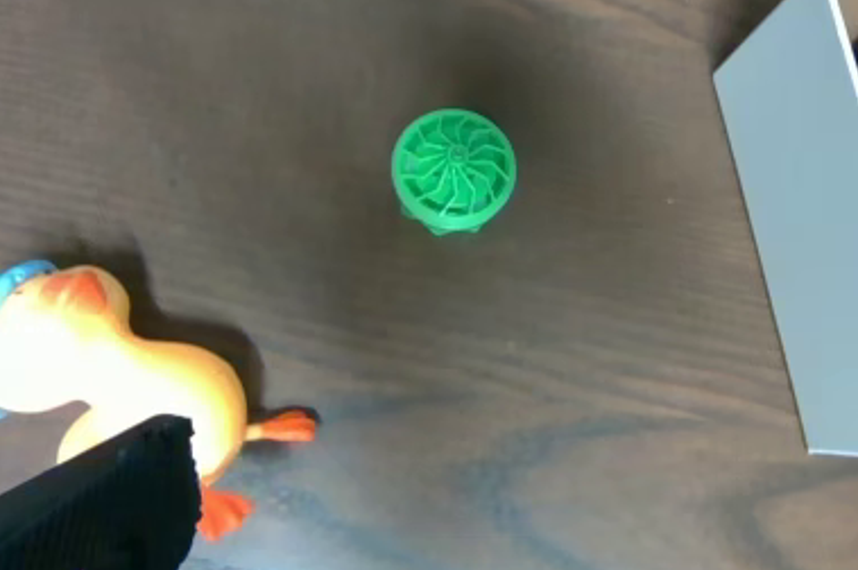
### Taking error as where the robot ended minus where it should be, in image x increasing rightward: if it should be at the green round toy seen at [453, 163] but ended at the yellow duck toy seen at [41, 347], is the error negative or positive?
negative

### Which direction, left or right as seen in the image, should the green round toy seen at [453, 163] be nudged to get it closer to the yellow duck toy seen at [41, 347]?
left

